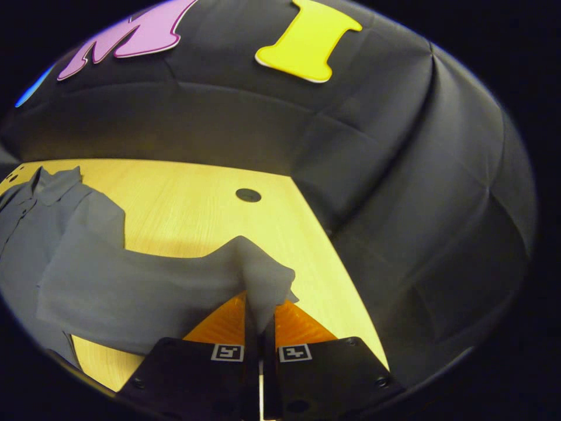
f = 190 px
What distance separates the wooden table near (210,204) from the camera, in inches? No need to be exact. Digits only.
12

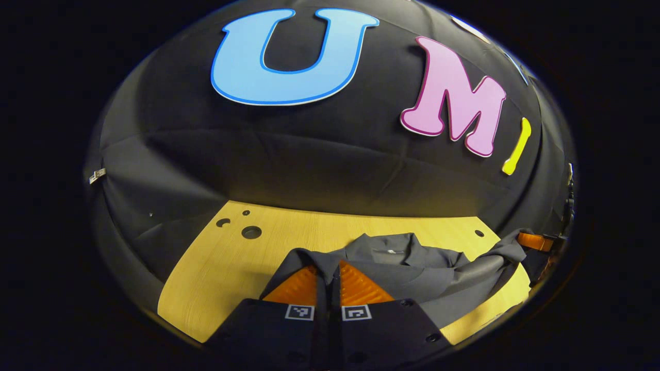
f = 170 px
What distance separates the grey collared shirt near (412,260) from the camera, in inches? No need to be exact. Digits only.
13

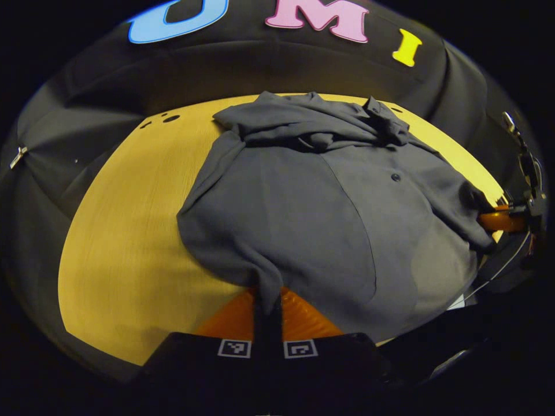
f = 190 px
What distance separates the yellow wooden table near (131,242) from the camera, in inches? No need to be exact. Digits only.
6

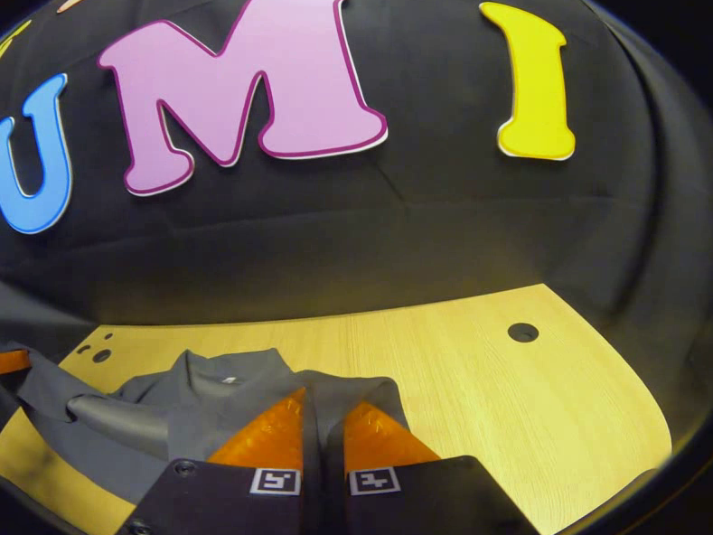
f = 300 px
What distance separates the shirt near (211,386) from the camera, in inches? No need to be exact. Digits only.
15

